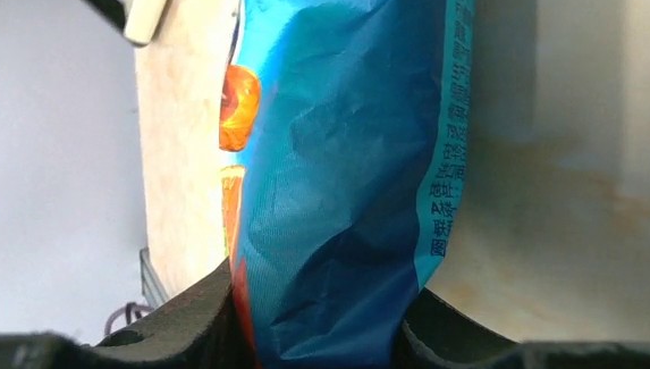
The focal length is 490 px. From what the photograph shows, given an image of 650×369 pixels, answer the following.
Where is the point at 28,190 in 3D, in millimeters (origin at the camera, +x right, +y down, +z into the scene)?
(-388, 7, 639)

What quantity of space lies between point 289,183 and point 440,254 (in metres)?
0.034

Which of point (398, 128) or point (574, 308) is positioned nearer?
point (398, 128)

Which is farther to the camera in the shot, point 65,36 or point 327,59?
point 65,36

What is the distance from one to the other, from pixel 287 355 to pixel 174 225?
18.27 inches

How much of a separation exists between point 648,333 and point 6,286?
0.746 meters

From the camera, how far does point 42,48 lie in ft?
1.984

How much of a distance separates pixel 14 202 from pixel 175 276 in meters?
0.268

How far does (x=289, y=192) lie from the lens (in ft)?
0.287

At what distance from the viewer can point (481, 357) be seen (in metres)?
0.064

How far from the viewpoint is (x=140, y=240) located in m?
0.732

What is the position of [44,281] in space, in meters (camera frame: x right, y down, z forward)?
(-0.387, 0.133, 0.676)

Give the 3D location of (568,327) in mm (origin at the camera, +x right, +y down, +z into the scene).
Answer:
(60, 35, 121)

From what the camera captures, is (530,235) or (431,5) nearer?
(431,5)

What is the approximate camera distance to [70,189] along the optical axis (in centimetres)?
66.5

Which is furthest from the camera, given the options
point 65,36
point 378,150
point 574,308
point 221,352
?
point 65,36

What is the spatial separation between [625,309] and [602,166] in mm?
32

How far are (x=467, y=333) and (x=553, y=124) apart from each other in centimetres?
6.5

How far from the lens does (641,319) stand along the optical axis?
0.344 feet

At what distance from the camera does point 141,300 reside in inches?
29.78

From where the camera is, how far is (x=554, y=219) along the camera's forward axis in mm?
121

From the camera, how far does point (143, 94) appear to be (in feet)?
1.968

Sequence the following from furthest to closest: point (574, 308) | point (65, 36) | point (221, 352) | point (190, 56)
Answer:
point (65, 36) > point (190, 56) > point (574, 308) > point (221, 352)
